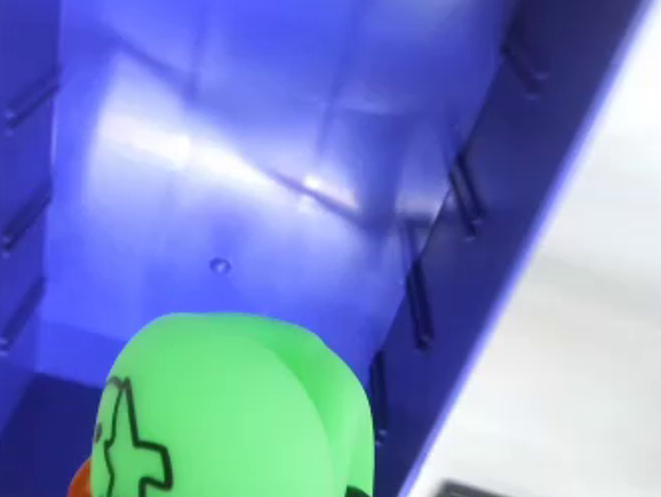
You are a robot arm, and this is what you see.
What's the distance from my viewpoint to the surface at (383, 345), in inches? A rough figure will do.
9 inches
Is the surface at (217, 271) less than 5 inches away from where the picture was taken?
no
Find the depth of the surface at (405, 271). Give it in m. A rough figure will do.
0.23 metres
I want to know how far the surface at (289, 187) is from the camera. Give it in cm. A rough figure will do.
22 centimetres
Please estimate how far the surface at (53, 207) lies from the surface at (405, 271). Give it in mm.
117 millimetres
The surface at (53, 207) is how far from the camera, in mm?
220 millimetres
